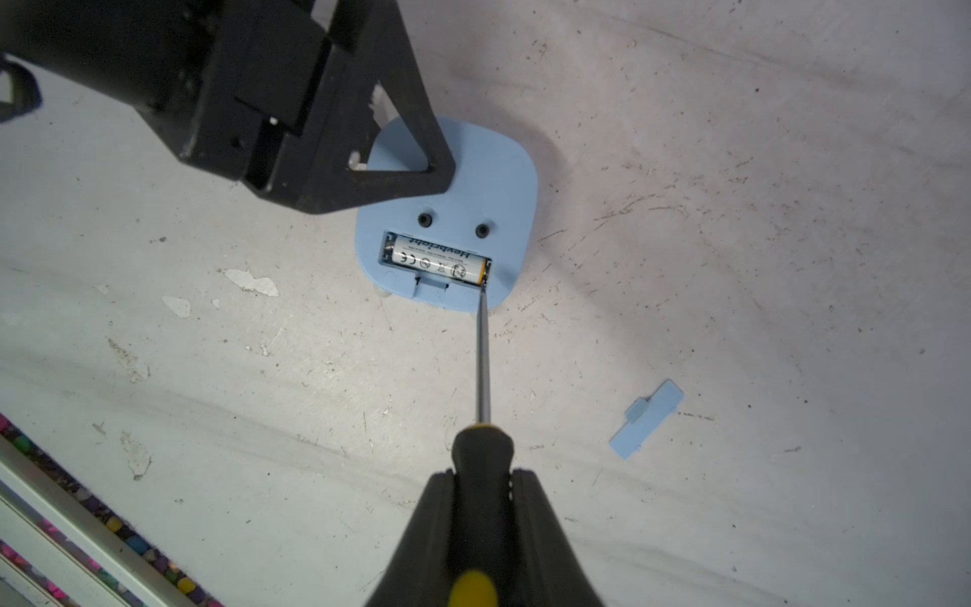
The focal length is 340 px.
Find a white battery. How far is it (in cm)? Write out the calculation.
Pixel: (440, 260)
Opposite edges: (384, 245), (488, 272)
Apparent size = √((488 − 384)² + (272 − 245)²) = 107 px
Real size ≈ 5.5 cm
Depth = focal length × real size ÷ apparent size = 340 × 5.5 ÷ 107 = 17.5 cm
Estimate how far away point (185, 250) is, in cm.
20.9
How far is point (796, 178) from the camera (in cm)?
21.9
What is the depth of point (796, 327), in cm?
22.8
